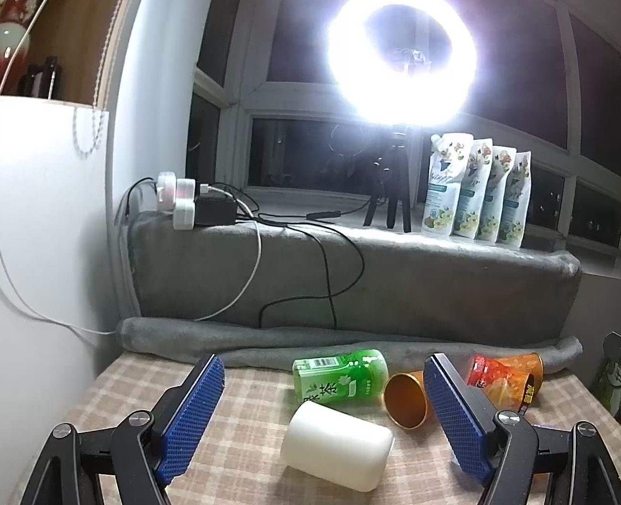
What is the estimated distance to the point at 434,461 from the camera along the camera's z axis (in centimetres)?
25.4

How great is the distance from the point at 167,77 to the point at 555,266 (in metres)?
0.860

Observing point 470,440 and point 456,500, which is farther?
point 456,500

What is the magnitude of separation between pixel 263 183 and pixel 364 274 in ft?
2.842

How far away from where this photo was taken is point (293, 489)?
8.76 inches

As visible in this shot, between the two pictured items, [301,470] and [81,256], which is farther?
[81,256]

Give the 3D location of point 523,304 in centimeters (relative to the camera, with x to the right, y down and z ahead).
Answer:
(37.3, 8.4, 42.3)

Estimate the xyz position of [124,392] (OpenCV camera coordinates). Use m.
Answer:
(-0.255, 0.181, 0.315)

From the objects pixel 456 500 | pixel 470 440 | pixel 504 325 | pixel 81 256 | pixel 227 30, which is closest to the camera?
pixel 470 440

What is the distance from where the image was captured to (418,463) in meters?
0.253

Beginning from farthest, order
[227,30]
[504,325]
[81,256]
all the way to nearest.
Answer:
1. [227,30]
2. [504,325]
3. [81,256]

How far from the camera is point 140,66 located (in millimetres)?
411

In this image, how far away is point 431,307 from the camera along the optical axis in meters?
0.431

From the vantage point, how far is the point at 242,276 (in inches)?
17.03

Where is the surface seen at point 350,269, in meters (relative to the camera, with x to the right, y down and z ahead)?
(0.056, 0.024, 0.421)

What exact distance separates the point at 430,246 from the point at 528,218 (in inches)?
44.69

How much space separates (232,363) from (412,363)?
26.4 centimetres

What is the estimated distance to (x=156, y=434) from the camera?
6.4cm

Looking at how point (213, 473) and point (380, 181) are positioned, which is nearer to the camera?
point (213, 473)

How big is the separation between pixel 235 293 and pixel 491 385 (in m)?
0.377

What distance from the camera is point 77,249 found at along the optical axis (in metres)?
0.353

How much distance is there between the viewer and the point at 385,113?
1.519 feet

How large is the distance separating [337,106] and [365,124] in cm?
12.4
